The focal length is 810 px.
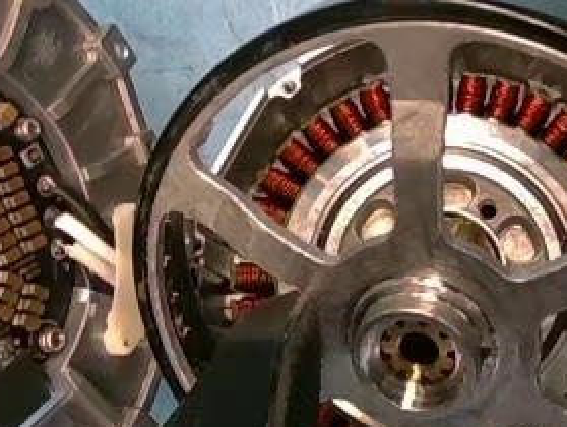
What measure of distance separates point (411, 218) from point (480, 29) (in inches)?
0.97

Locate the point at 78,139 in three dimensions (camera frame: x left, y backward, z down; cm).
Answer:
(3.3, -13.2, -1.2)

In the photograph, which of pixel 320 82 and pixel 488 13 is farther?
pixel 320 82

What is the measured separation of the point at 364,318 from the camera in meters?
0.11

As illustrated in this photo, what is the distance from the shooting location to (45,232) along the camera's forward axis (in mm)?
129

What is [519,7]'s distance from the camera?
8.4 cm

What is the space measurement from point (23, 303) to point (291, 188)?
0.151ft

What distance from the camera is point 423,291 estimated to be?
99 millimetres

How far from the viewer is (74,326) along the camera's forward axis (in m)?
0.13

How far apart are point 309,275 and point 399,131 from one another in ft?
0.09

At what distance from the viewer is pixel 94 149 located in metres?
0.13

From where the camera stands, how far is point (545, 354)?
10.2 centimetres

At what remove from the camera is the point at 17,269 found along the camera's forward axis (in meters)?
0.13

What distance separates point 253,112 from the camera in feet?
0.45

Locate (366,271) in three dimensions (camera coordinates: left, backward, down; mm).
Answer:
(-11, -104, 8)

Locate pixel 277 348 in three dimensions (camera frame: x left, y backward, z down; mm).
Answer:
(1, -91, 15)

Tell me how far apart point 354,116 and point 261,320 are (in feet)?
0.14

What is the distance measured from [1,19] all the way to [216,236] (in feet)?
0.15

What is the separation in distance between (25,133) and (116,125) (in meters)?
0.01
